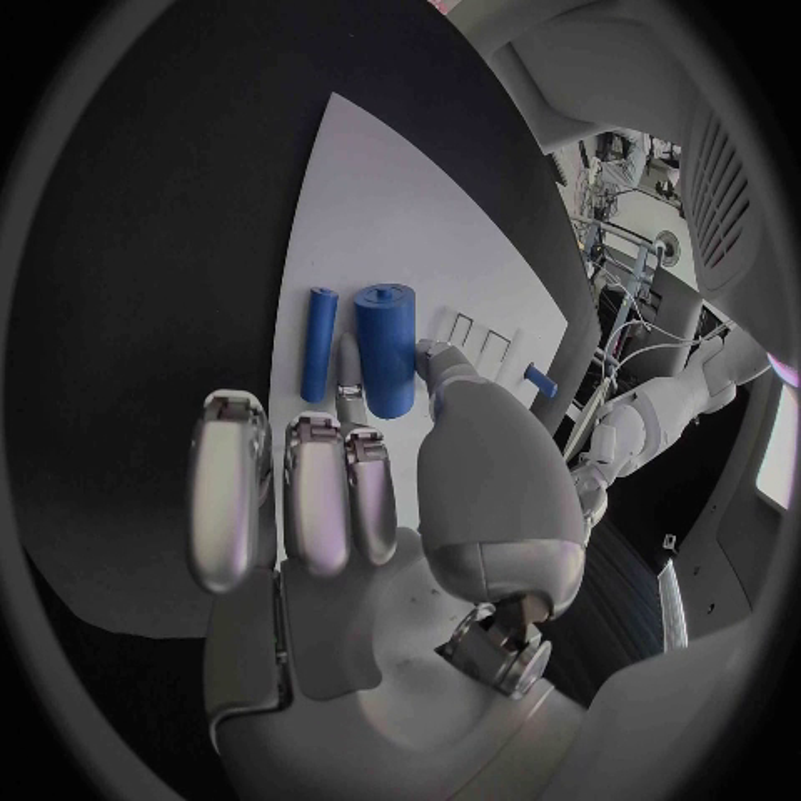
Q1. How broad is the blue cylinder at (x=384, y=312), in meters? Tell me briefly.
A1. The span of the blue cylinder at (x=384, y=312) from edge to edge is 0.030 meters.

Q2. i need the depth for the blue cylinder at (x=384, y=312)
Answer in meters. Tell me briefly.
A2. Seen from the camera, the blue cylinder at (x=384, y=312) lies at a depth of 0.109 meters.

